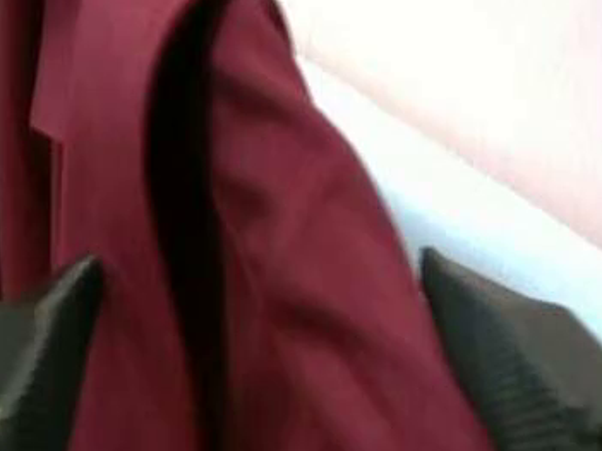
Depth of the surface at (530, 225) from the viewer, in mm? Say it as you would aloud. seven hundred fifty-four millimetres
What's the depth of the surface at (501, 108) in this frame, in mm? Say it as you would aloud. seven hundred sixty-nine millimetres
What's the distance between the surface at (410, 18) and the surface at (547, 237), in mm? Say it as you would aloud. two hundred seventy-four millimetres
